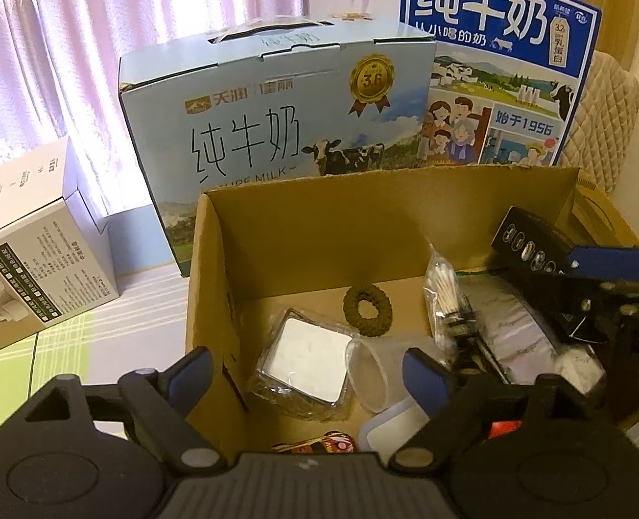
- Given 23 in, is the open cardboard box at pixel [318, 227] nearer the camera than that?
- yes
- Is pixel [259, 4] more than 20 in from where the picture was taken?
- yes
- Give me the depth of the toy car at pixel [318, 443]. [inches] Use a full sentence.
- The range from the camera to the toy car at pixel [318, 443] is 9.4 in.
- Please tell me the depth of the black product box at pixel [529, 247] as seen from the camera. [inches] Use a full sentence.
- The estimated depth of the black product box at pixel [529, 247] from the camera is 10.4 in.
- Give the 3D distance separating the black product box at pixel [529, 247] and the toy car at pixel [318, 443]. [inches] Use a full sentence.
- Taking depth into account, the black product box at pixel [529, 247] and the toy car at pixel [318, 443] are 8.8 in apart.
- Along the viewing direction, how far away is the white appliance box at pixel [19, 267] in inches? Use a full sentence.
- The range from the camera to the white appliance box at pixel [19, 267] is 9.3 in.
